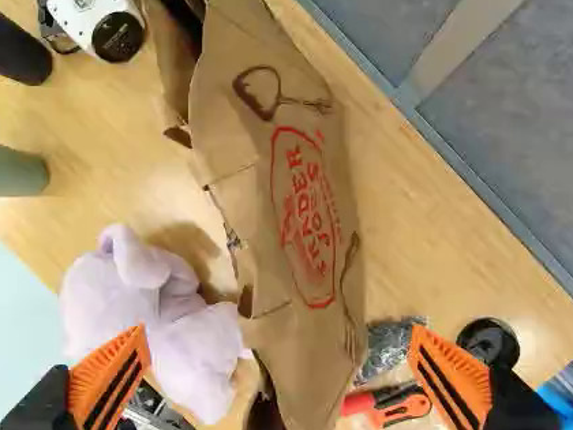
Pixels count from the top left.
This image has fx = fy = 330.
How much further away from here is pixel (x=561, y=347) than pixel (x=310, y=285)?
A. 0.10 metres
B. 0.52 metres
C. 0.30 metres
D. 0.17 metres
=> D. 0.17 metres
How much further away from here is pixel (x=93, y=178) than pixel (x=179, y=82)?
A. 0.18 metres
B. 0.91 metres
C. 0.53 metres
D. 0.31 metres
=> D. 0.31 metres
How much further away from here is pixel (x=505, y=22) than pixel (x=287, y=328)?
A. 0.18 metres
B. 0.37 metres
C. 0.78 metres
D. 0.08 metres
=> D. 0.08 metres
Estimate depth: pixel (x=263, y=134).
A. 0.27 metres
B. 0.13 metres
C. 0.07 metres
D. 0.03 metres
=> A. 0.27 metres
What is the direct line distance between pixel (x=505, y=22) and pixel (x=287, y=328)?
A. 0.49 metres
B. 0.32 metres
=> B. 0.32 metres
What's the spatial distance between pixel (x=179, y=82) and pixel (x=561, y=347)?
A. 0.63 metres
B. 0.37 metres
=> A. 0.63 metres
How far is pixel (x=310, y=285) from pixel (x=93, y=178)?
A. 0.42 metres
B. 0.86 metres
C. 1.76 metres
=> A. 0.42 metres
